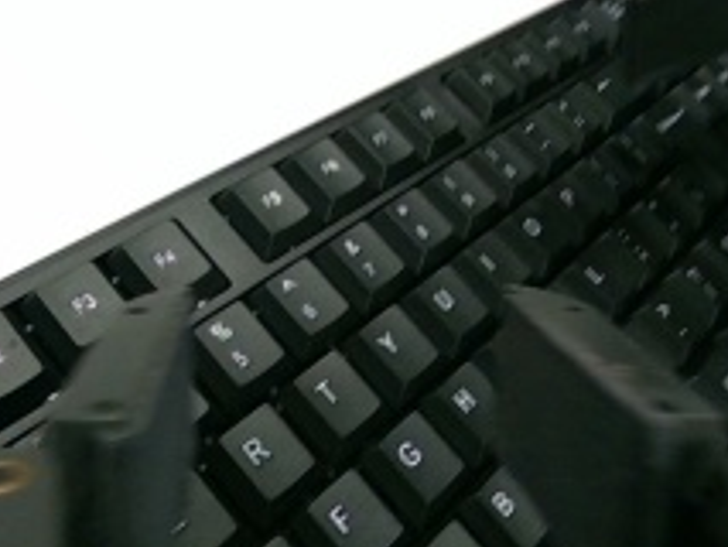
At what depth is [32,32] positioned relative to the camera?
7.49 inches

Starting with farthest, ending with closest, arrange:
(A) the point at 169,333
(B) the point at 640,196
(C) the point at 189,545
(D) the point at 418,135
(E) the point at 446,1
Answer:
(E) the point at 446,1 > (B) the point at 640,196 > (D) the point at 418,135 > (C) the point at 189,545 > (A) the point at 169,333

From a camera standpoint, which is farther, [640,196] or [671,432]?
[640,196]

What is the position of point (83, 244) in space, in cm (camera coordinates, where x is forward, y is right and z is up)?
(13.7, -5.4, 0.6)

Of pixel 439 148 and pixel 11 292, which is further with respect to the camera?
pixel 439 148

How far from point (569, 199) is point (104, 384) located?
5.94 inches

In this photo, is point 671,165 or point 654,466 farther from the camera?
point 671,165

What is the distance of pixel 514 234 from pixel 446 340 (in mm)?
39

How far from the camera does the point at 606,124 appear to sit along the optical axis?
228mm

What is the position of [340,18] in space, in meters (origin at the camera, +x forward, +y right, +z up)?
(0.244, -0.008, 0.083)

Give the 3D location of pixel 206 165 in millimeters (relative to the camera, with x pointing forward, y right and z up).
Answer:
(188, -41, 28)

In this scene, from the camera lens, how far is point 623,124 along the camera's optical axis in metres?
0.237

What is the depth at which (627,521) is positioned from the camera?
0.073 meters

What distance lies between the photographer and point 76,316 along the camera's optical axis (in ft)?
0.414

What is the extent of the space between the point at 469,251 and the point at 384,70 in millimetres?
88

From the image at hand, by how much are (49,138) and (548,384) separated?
0.138 m

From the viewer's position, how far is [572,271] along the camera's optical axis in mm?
186

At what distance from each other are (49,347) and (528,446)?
0.083 metres

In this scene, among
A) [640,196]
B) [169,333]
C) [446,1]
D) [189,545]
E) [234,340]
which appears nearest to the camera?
[169,333]

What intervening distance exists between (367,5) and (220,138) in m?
0.089

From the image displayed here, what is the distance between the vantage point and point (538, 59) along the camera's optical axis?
22.9 cm

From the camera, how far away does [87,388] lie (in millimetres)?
75

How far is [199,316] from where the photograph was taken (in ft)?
0.459
